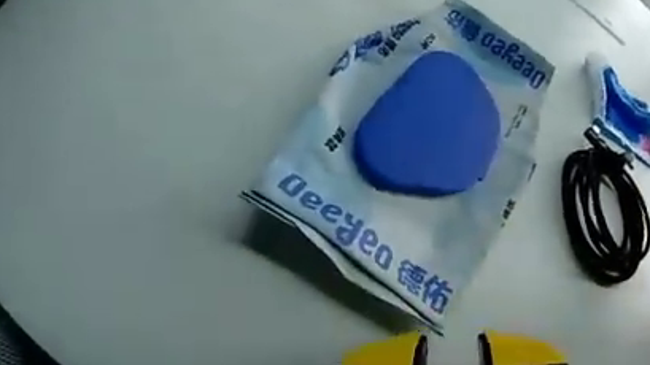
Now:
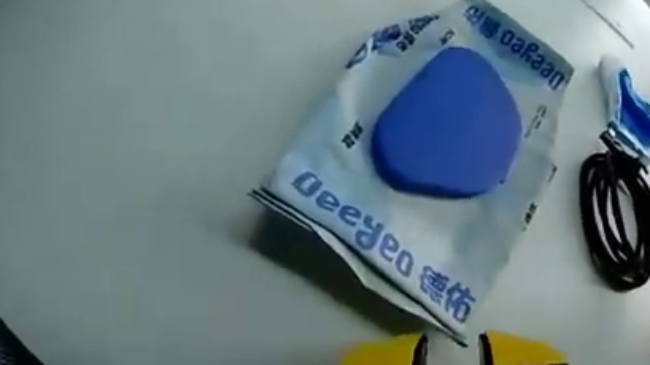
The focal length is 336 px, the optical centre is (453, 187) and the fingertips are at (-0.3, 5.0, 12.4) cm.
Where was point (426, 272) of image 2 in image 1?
[405, 265]
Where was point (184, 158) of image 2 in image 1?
[179, 165]
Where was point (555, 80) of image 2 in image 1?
[536, 79]
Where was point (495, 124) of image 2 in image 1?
[475, 125]
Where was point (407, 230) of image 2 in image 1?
[388, 227]
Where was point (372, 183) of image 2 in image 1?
[355, 184]
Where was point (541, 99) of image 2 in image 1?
[521, 98]
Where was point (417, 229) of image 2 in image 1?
[398, 226]
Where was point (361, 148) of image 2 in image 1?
[344, 151]
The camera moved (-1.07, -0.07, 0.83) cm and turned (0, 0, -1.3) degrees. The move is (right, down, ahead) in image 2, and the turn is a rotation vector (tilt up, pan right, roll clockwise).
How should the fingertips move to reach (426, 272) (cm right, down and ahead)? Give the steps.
Same point in image 1: (405, 265)
Lens distortion: small
Corrected for the turn = (405, 265) rotated by (0, 0, 1.3) degrees = (403, 264)
Disparity in x = 403 - 426 = -23 px
Pixels from centre = 403 - 453 = -50 px
Depth = (focal length · move right - pixels from centre · move ahead) / disparity = (336 · (-1.07) - (-50) · 0.83) / (-23) = (-359.52 - (-41.5)) / (-23) = -318.02 / (-23) = 13.8 cm
Right of the camera = (x - centre x) · depth / focal length = (426 - 453) · 13.8 / 336 = -1.1 cm
Down from the camera = (y - centre y) · depth / focal length = (272 - 187) · 13.8 / 336 = 3.5 cm
From the fingertips = (right, down, depth) - fingertips = (-1.1, 3.5, 13.8) - (-0.3, 5.0, 12.4) = (-0.8, -1.5, 1.4) cm
If I closed now, would that point be between the fingertips? maybe
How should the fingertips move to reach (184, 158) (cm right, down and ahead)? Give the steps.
Same point in image 1: (179, 165)
Lens distortion: too large to triangulate
Depth by eye ≈ 10.7 cm
Right of the camera ≈ -11.3 cm
Down from the camera ≈ -1.2 cm
From the fingertips = (right, down, depth) - fingertips = (-11.3, -1.2, 10.7) - (-0.3, 5.0, 12.4) = (-11.0, -6.2, -1.7) cm
If I closed now, would that point be between the fingertips? no
